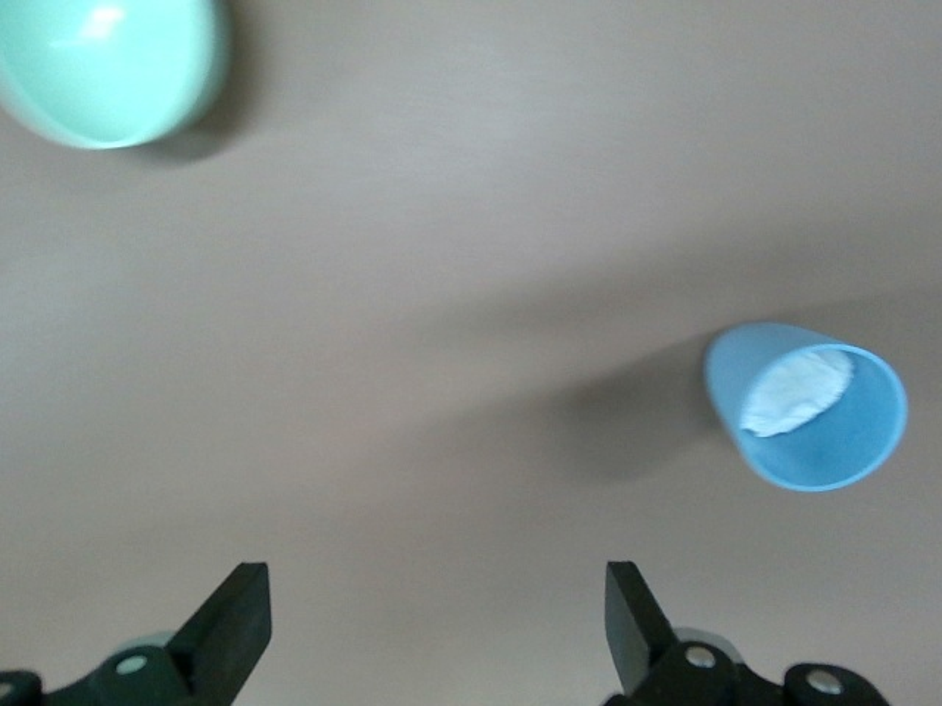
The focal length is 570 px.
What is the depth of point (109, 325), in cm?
41.0
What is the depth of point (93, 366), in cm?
42.1
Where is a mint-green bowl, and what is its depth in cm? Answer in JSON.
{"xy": [99, 74], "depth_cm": 34.7}
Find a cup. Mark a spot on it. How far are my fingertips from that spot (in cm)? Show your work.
Where the fingertips would meet: pixel (439, 574), depth ≈ 16.4 cm
Cup: pixel (839, 447), depth ≈ 30.5 cm
Forward = object depth - fingertip depth = 30.5 - 16.4 = 14.1 cm
Right of the fingertips ≈ 20.6 cm
Down from the fingertips ≈ -1.4 cm
Total distance = sqrt(forward^2 + right^2 + down^2) = sqrt(14.1^2 + 20.6^2 + (-1.4)^2) = 25.0 cm
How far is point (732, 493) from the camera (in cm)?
40.1
